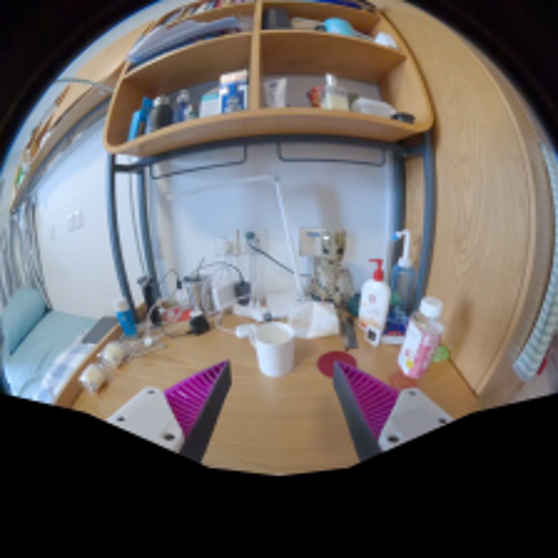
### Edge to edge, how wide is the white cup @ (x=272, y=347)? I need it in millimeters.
About 64 mm.

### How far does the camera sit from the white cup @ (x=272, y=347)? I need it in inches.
Close to 14.8 in.

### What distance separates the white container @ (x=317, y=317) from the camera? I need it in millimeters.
Approximately 523 mm.

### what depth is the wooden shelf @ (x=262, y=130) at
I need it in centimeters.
Depth: 42.4 cm.

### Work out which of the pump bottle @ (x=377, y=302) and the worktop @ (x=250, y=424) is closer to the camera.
It looks like the worktop is nearer.

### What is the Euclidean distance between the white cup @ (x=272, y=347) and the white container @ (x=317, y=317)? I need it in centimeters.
Close to 18.3 cm.

